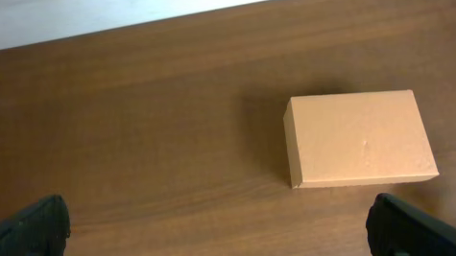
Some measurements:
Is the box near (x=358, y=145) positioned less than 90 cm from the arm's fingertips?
yes

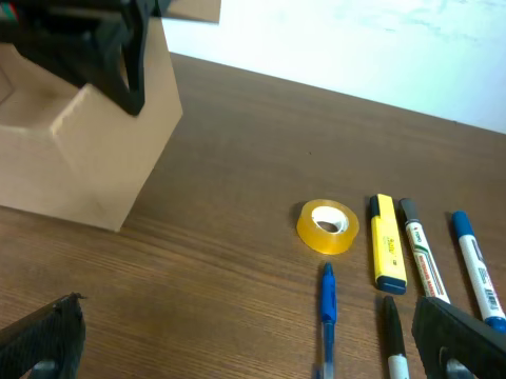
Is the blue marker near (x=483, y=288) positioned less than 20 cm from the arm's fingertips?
no

